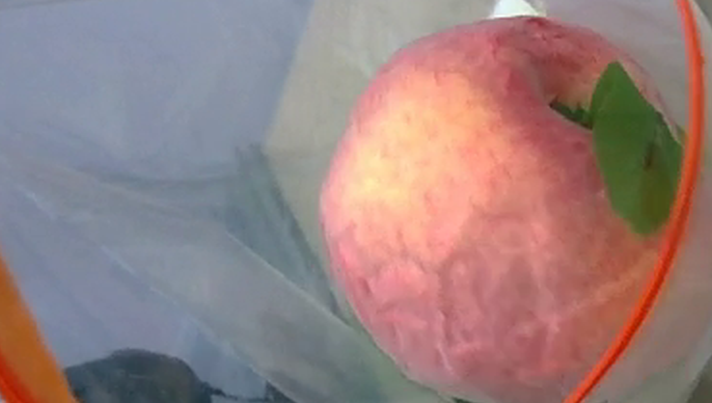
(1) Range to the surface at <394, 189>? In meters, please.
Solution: 0.131 meters
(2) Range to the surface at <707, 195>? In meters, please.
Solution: 0.131 meters
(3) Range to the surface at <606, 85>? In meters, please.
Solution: 0.128 meters
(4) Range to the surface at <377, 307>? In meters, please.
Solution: 0.136 meters
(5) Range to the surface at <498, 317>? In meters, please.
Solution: 0.123 meters
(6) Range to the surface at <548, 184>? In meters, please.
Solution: 0.121 meters
